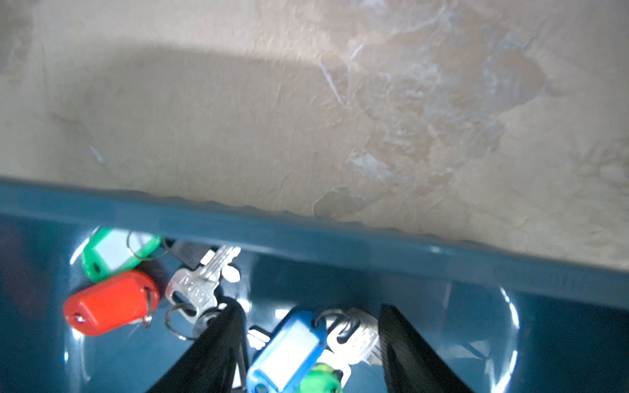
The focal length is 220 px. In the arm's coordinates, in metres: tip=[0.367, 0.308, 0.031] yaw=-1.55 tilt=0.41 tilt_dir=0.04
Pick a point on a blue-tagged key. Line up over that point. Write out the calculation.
Blue-tagged key: at (289, 350)
Spot straight below the gripper: (312, 304)
Error right in the image ≈ -0.010 m
Error up in the image ≈ -0.016 m
Image right, in the arm's axes = (cos(yaw), sin(yaw)) = (cos(-1.55), sin(-1.55)) = (0.021, -1.000)
Image up, in the arm's axes = (-sin(yaw), cos(yaw)) = (1.000, 0.021)
Move = error right * image right + error up * image up = -0.010 * (0.021, -1.000) + (-0.016) * (1.000, 0.021) = (-0.016, 0.010) m
New position = tip + move = (0.367, 0.308) + (-0.016, 0.010) = (0.351, 0.318) m
Length of the move = sqrt((-0.016)^2 + 0.010^2) = 0.019 m
Already lined up (within 0.02 m)? 0.019 < 0.02, so yes
